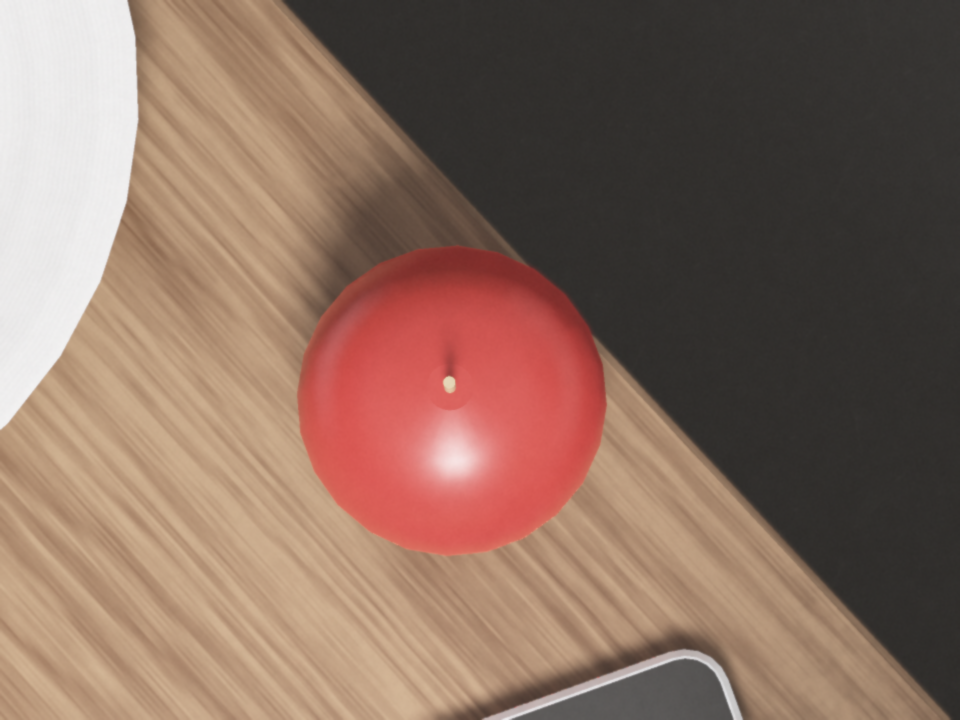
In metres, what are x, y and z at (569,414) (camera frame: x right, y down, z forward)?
(0.020, 0.012, 0.566)

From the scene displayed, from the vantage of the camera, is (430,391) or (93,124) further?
(93,124)

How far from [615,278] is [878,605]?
0.248 meters

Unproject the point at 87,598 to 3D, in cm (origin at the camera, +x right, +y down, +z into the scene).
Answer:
(-9.4, 5.7, 61.6)

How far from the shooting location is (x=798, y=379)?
60.27 inches

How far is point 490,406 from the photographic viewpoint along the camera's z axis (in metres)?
0.557

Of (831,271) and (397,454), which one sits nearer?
(397,454)

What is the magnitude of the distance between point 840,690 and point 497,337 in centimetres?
12.9

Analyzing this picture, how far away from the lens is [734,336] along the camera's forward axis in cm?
153.4

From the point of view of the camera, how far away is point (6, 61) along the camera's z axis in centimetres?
62.1

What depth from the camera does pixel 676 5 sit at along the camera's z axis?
155.5cm

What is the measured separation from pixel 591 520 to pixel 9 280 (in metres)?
0.150

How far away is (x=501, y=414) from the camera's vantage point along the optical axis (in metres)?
0.557

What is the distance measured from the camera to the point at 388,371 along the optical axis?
1.832 ft

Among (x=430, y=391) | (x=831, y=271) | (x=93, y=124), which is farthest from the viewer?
(x=831, y=271)

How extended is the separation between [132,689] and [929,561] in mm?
971

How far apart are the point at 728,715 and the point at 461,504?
0.092m

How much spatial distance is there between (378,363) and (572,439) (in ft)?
0.152

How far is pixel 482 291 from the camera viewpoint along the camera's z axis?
1.852 ft

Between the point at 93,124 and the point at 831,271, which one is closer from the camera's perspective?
the point at 93,124

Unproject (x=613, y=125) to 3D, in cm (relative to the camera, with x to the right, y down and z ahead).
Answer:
(8.0, -14.1, 154.8)

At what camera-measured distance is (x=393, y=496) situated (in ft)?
1.848

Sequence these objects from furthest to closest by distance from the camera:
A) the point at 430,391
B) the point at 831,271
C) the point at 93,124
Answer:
the point at 831,271 → the point at 93,124 → the point at 430,391
